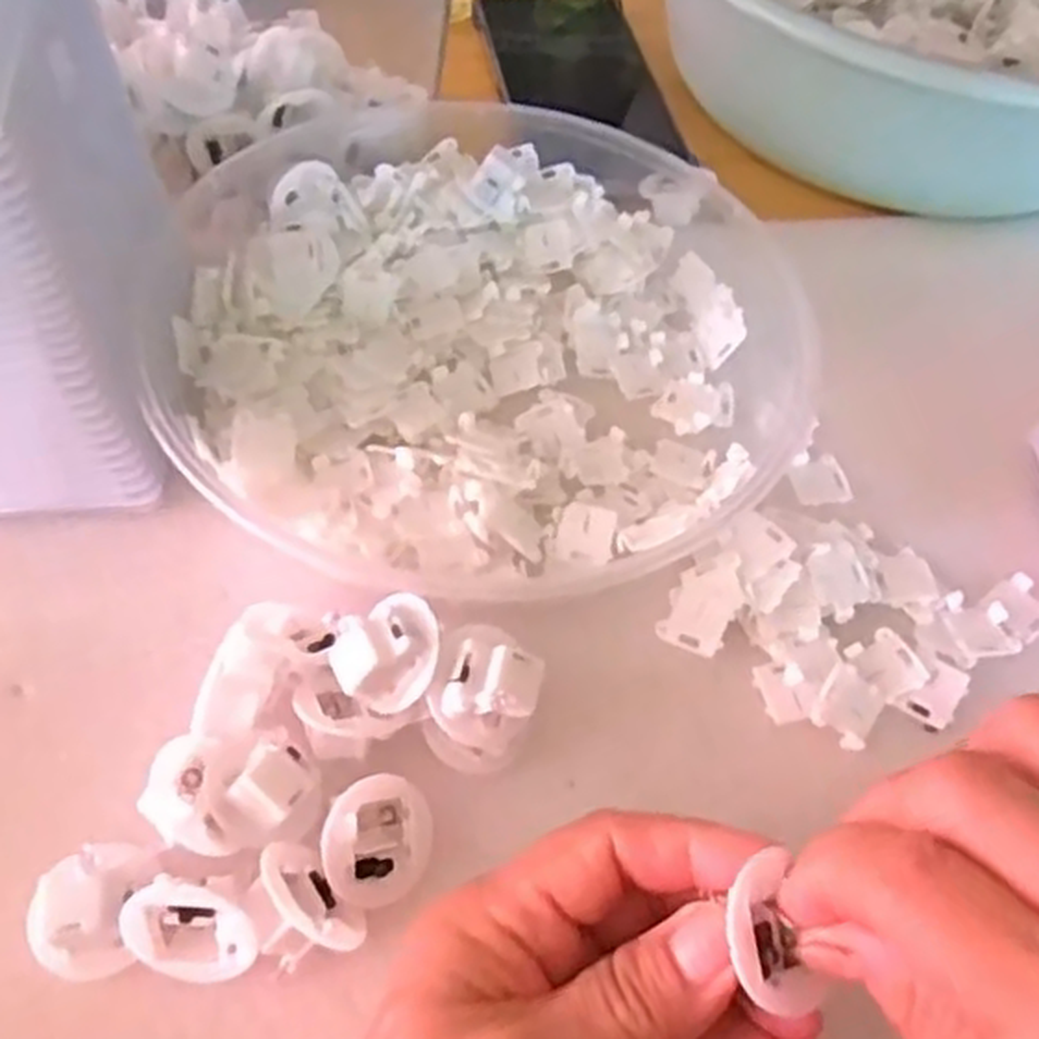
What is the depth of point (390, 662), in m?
0.274
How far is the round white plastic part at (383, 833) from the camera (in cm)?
27.2
